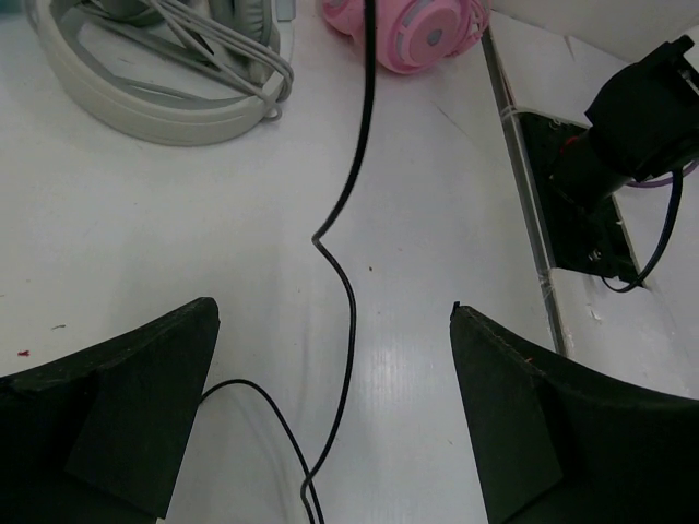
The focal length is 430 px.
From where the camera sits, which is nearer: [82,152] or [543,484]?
[543,484]

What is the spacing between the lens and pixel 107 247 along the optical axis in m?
0.27

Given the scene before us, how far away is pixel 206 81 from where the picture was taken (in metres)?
0.36

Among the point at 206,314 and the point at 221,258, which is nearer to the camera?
the point at 206,314

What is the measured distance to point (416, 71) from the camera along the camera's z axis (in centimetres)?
44.1

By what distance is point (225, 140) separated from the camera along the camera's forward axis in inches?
13.07

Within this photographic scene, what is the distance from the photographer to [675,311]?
42.9cm

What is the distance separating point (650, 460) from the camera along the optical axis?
0.175 ft

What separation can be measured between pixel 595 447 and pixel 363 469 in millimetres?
221

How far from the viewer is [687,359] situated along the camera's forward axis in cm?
39.9

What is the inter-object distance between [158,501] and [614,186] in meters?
0.44

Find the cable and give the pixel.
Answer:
(350, 284)

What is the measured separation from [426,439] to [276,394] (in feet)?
0.34

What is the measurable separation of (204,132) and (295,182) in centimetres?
7.6

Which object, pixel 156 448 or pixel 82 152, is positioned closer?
pixel 156 448

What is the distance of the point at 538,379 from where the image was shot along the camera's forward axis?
83 mm

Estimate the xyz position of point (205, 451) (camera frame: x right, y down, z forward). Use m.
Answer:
(-0.080, 0.103, 0.236)

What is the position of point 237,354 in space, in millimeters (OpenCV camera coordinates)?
(-69, 55, 266)
